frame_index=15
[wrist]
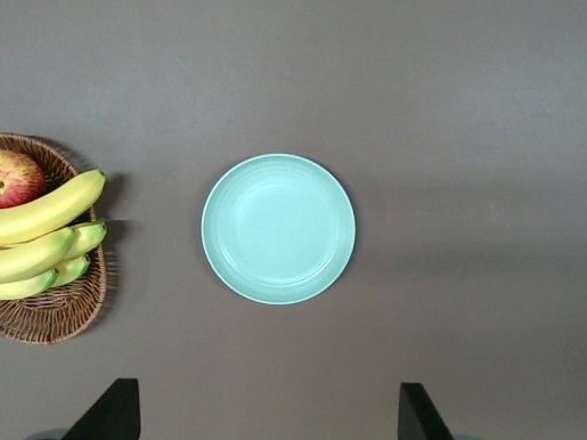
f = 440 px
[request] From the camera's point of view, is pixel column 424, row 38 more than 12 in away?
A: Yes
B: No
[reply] A
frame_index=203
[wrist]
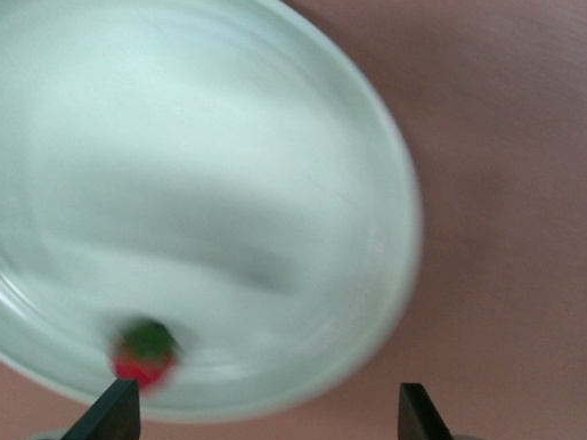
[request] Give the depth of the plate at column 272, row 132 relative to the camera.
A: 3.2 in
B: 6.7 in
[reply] B
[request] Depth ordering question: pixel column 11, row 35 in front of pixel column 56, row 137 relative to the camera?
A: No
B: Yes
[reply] B
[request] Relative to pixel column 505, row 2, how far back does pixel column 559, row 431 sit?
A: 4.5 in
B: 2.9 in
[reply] A
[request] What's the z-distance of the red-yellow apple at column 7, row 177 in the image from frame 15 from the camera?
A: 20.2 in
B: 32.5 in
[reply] A
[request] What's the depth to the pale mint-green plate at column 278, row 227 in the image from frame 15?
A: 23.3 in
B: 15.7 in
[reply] A
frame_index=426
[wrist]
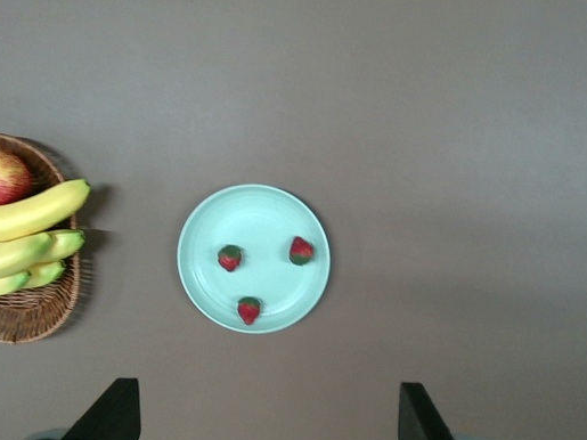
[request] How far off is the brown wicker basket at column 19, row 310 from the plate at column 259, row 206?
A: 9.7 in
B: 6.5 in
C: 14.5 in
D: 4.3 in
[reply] C
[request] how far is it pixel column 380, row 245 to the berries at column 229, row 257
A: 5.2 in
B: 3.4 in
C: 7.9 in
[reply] C
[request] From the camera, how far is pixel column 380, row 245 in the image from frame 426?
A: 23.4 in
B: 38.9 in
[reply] A
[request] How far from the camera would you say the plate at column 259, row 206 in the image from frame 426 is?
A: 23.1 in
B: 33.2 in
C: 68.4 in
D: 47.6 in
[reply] A
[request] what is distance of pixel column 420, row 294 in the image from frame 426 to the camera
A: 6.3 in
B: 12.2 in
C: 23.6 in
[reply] C
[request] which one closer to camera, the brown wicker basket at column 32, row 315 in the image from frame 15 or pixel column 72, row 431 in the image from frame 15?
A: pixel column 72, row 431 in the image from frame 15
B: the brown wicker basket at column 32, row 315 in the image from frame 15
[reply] A
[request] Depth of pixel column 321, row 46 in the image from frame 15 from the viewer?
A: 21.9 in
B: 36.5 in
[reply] A
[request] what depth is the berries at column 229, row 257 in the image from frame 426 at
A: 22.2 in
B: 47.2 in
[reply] A
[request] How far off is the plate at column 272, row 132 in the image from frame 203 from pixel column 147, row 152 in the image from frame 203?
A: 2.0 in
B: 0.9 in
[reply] A
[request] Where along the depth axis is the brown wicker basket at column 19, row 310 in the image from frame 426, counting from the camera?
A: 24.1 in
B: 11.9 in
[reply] A
